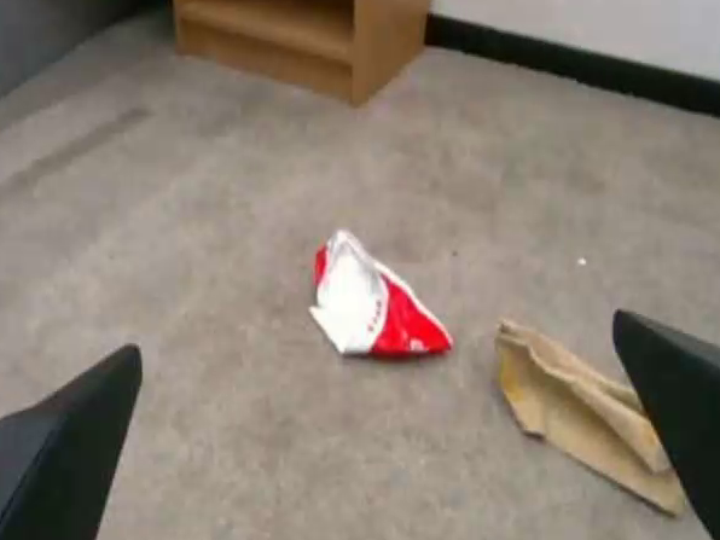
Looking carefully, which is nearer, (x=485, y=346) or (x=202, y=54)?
(x=485, y=346)

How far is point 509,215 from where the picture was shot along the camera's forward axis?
811 mm

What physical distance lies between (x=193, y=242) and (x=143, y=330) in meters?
0.139

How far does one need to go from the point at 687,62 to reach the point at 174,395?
3.230 ft

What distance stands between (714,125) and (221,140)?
2.747 ft

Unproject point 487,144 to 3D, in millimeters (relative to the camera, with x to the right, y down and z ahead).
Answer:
(199, -148, 960)

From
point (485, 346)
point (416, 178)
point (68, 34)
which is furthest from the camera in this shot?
point (68, 34)

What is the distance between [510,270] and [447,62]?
568mm

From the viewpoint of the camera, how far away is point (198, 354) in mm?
590

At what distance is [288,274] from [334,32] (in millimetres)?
509

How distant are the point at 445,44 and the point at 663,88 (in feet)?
1.357

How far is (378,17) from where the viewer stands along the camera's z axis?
1026 mm

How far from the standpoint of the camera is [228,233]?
2.435ft

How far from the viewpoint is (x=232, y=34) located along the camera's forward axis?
1105mm

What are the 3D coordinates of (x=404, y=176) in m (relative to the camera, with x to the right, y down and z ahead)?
(0.062, -0.100, 0.869)

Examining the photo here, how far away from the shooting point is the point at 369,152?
91.7 centimetres

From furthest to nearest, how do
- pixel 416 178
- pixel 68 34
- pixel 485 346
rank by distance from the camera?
pixel 68 34 → pixel 416 178 → pixel 485 346

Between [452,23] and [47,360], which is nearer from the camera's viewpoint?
[47,360]

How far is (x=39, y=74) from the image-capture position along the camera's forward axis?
1057 millimetres

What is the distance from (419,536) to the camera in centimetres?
46.5

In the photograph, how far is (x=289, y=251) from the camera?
720 millimetres

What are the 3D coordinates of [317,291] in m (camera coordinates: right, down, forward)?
(-0.047, 0.018, 0.646)

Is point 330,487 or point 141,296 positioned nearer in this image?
point 330,487
